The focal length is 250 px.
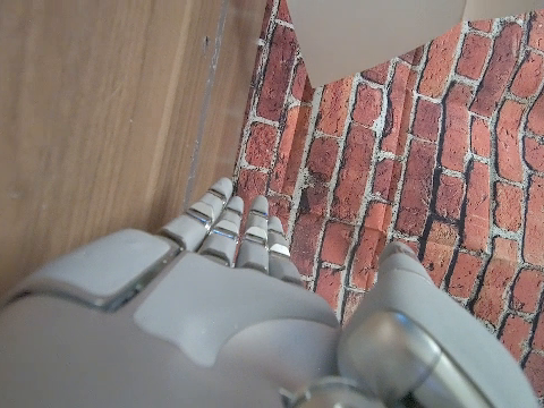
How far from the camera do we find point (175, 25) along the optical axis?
0.167 m

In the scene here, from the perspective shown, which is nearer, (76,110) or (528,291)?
(76,110)

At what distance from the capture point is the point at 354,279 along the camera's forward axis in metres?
0.552

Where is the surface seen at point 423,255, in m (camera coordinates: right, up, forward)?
(0.321, -0.102, 0.528)

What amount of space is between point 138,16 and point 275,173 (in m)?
0.420

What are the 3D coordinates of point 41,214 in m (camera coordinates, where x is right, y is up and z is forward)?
(-0.084, -0.004, 0.093)

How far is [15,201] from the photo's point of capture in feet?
0.271

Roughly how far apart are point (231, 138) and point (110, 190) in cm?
31.9

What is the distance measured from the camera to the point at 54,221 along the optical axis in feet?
0.327

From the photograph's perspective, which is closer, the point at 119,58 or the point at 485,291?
the point at 119,58

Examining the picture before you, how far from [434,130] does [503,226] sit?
0.773 feet

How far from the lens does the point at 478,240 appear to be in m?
0.520

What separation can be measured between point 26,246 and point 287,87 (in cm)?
53.0

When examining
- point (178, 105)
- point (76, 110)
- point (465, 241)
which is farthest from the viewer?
point (465, 241)

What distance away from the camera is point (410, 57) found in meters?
0.560

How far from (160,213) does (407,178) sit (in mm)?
509

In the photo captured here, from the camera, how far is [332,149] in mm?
538

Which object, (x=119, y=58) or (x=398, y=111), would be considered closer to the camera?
(x=119, y=58)

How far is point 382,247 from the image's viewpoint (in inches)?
21.03

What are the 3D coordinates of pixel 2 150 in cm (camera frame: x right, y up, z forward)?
(-8.0, 1.5, 7.6)

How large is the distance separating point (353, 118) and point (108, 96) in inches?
19.90

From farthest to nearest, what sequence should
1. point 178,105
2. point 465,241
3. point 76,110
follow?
1. point 465,241
2. point 178,105
3. point 76,110

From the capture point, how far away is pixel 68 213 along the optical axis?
0.106m
